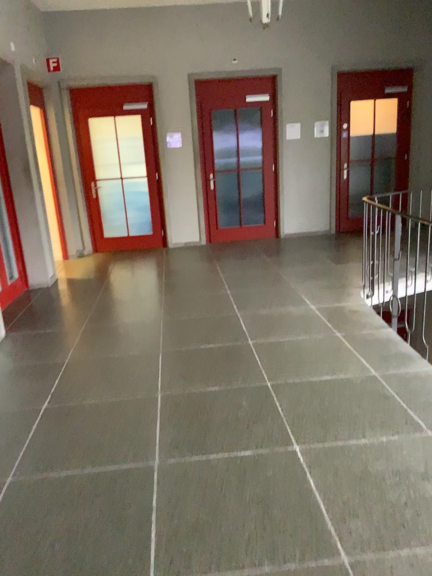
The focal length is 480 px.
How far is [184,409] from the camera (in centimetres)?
276

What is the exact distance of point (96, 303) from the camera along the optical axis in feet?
15.8

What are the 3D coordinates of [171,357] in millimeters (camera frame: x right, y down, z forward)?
(-319, 551, 3455)

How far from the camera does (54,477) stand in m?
2.22

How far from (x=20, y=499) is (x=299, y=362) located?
6.24ft

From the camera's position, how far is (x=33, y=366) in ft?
11.3

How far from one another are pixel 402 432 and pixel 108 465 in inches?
58.4

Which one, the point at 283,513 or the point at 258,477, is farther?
the point at 258,477

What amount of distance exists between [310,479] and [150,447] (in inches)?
31.8

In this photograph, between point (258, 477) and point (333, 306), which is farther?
point (333, 306)

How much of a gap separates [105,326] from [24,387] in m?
1.11

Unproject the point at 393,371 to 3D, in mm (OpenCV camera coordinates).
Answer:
(1157, 580, 3090)

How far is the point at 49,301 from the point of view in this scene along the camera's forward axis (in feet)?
16.3

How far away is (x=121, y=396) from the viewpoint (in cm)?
295

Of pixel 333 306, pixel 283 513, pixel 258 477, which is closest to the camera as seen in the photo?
pixel 283 513

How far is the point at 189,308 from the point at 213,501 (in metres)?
2.59

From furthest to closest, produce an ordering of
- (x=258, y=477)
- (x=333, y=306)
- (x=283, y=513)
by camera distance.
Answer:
(x=333, y=306) → (x=258, y=477) → (x=283, y=513)

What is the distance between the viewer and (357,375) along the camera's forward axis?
305cm

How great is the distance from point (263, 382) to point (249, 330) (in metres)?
0.88

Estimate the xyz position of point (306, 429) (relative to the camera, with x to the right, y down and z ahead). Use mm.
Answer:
(475, 773, 2492)

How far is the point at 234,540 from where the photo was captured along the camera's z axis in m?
1.81

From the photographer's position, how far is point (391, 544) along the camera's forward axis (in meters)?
1.76
